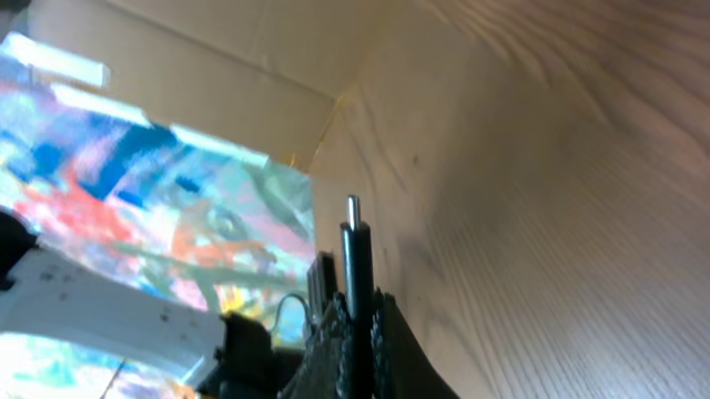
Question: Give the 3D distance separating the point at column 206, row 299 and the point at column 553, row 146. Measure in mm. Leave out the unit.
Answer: 1200

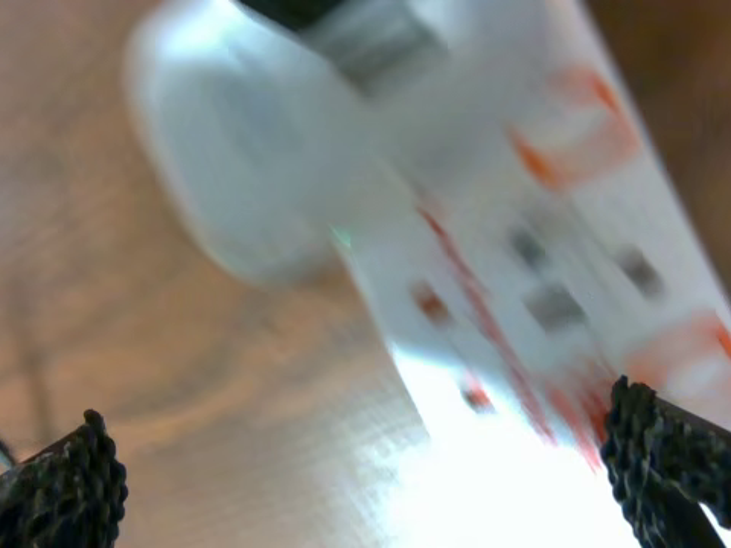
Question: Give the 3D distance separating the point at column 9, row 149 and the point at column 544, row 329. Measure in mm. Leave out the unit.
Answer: 179

